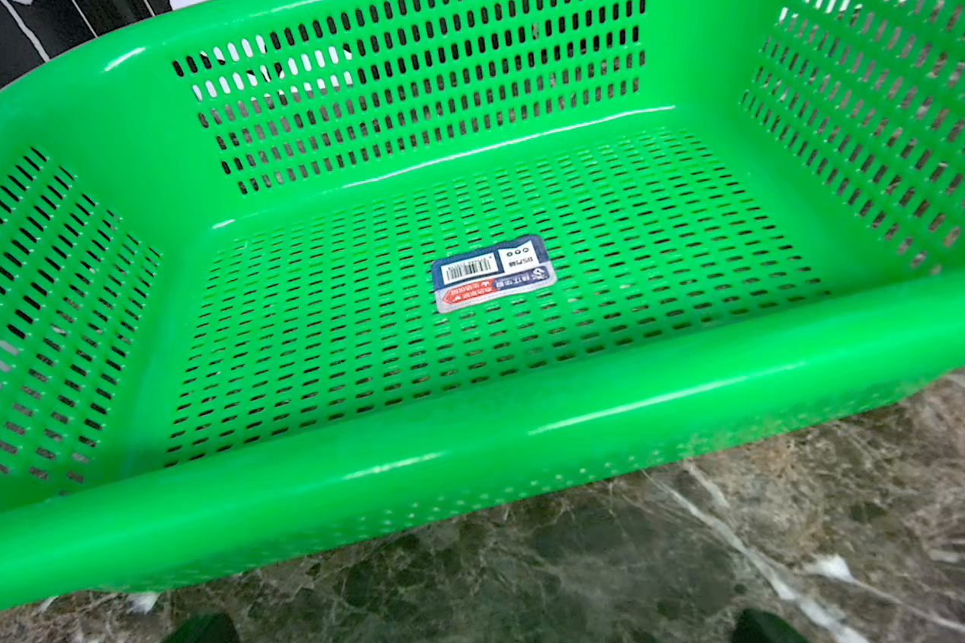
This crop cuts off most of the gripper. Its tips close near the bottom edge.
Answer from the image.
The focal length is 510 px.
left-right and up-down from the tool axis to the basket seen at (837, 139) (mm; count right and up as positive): 150, 63
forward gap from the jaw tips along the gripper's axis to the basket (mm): 167
